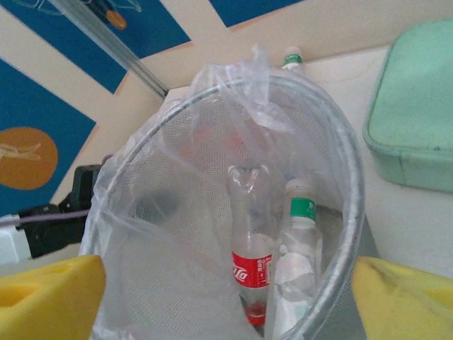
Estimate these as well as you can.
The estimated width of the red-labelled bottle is 2.3 inches.
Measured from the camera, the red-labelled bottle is 14.3 inches away.
